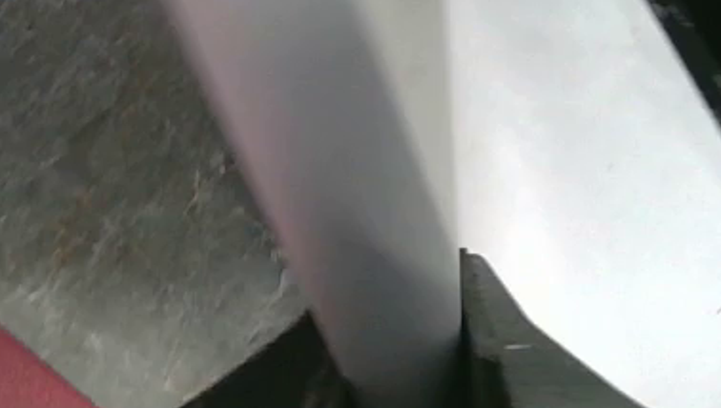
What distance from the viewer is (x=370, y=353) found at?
0.100 meters

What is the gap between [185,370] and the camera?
0.158 m

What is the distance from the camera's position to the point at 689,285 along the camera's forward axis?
224mm

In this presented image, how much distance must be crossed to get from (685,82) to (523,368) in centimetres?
12.0

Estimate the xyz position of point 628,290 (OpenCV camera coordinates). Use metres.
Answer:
(0.070, 0.023, 0.211)

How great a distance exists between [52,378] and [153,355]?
0.055ft

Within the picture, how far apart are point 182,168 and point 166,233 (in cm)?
1.2

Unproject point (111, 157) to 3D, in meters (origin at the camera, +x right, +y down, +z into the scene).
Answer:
(-0.039, -0.007, 0.132)

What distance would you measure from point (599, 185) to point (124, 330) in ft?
0.350

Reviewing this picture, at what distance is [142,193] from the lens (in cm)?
13.8

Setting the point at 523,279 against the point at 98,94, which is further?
the point at 523,279

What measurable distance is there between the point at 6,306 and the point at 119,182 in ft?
0.086

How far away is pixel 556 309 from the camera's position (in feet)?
0.652

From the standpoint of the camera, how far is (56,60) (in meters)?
0.122

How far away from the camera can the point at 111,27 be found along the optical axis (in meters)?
0.123

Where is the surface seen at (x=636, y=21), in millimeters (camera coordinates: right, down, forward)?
(58, -39, 169)

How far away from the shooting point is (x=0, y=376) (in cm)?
14.1

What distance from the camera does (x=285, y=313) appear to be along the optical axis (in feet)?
0.534

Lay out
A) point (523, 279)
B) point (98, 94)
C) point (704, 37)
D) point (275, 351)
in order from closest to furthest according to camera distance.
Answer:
point (704, 37), point (275, 351), point (98, 94), point (523, 279)

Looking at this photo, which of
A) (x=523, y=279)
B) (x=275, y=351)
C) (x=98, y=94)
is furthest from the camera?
(x=523, y=279)

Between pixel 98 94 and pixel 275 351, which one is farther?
pixel 98 94
